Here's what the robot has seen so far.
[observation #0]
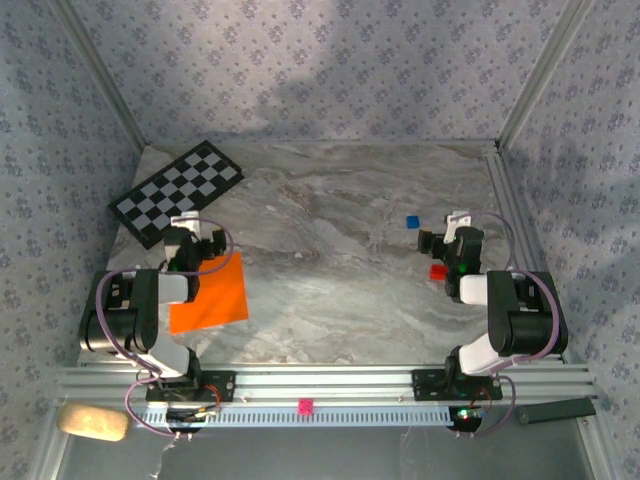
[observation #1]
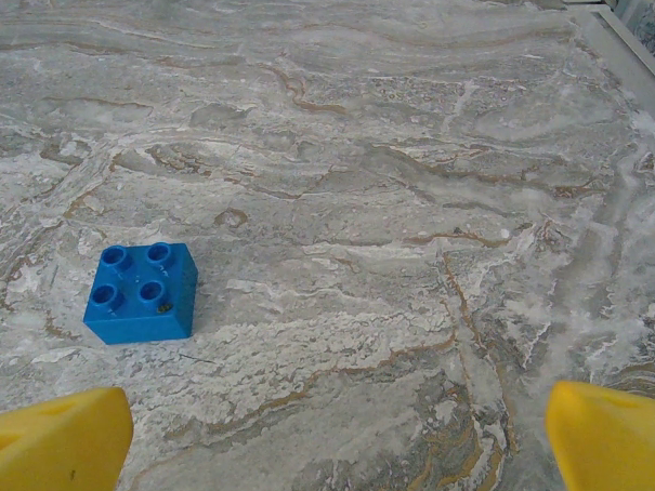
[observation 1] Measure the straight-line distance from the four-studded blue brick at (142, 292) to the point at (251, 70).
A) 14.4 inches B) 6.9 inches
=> B
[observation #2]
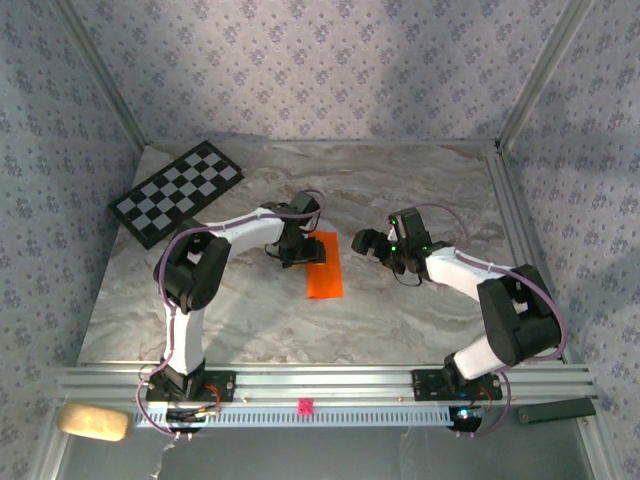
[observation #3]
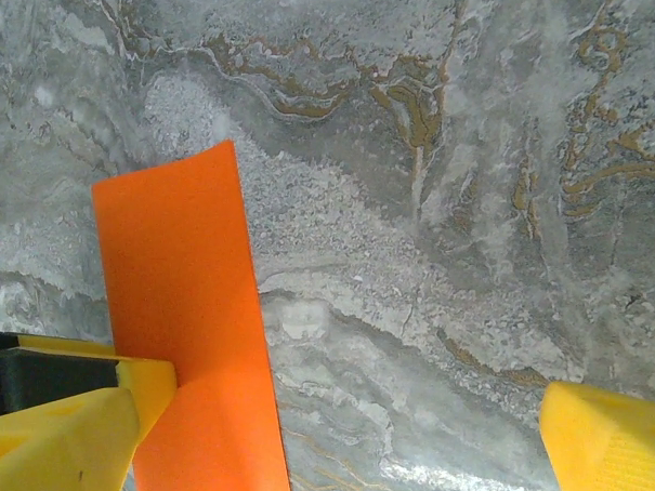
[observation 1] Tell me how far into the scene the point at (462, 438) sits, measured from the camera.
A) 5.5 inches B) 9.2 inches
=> A
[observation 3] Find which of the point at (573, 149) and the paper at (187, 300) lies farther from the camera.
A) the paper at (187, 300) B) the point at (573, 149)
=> A
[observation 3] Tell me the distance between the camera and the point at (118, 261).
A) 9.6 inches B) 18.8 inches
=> A
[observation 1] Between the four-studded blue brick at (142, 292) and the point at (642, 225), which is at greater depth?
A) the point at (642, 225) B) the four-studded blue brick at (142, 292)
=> A
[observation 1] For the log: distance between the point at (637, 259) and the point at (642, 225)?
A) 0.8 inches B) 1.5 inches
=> A
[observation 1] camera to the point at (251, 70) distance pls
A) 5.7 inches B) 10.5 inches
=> B
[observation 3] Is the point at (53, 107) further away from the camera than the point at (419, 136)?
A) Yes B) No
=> A
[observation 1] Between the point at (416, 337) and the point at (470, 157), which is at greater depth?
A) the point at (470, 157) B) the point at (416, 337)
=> A
